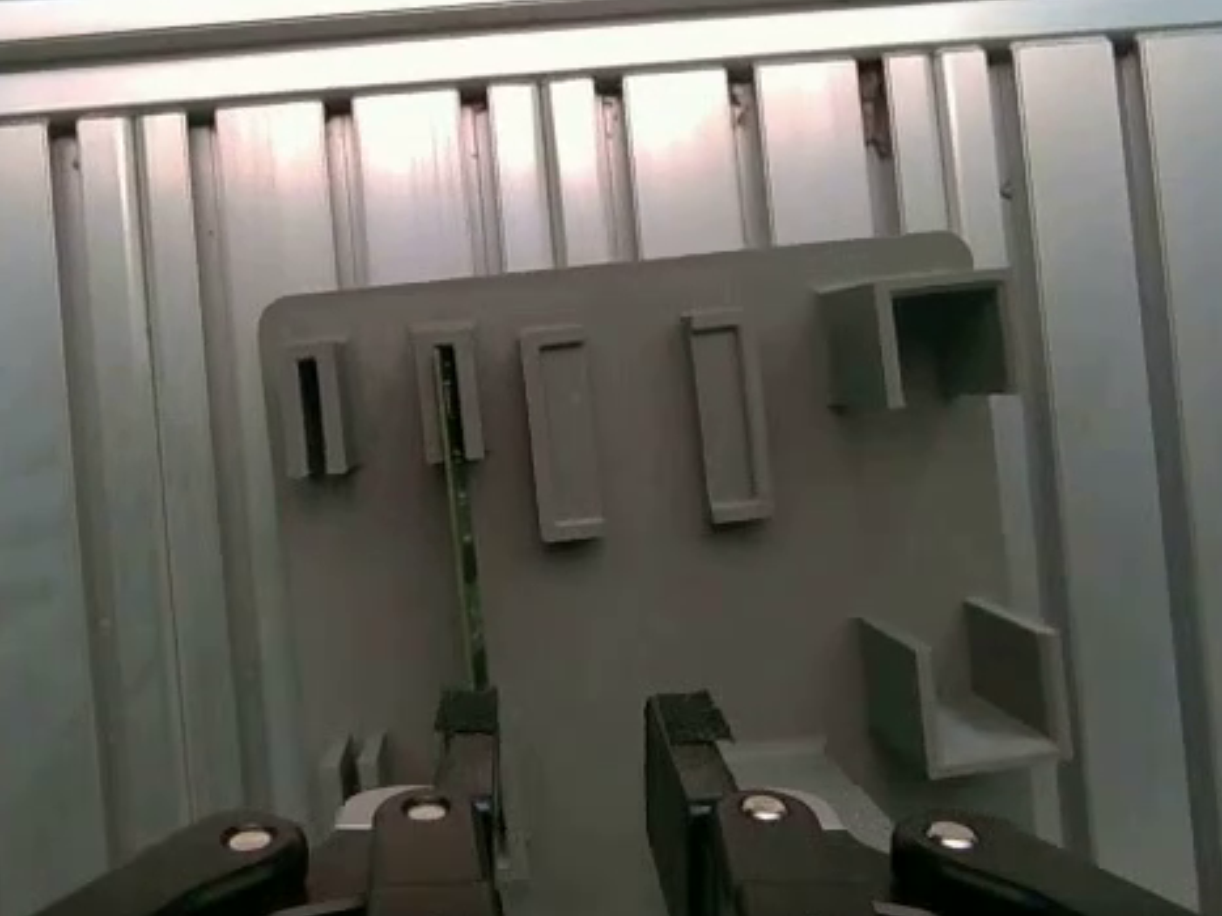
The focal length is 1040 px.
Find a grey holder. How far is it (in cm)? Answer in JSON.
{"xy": [1003, 723], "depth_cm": 27.3}
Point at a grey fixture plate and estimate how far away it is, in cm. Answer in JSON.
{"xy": [660, 571], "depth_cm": 29.4}
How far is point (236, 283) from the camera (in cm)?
30.0
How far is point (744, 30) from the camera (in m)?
0.308
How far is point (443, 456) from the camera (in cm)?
27.5
